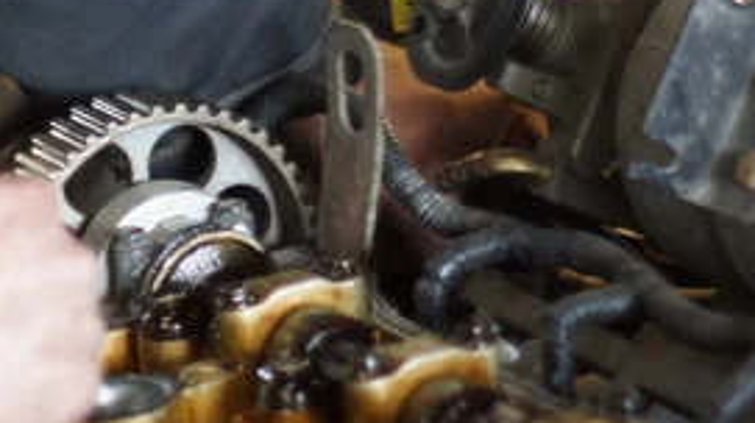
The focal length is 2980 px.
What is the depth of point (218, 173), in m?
1.079
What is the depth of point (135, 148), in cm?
106.2
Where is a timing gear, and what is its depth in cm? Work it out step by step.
Position in the image: (168, 193)
Edge pixels: (18, 160), (310, 224)
Size in the image = √((310 - 18)² + (224 - 160)²) = 299 px
Real size ≈ 10.6 cm
Distance = focal length · real size / size in the image = 2980 · 10.6 / 299 = 105.6 cm
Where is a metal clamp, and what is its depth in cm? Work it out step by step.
Position in the image: (352, 143)
Edge pixels: (349, 260), (355, 26)
Size in the image = √((355 - 349)² + (260 - 26)²) = 234 px
Real size ≈ 8.3 cm
Distance = focal length · real size / size in the image = 2980 · 8.3 / 234 = 105.7 cm
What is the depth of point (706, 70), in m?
0.934
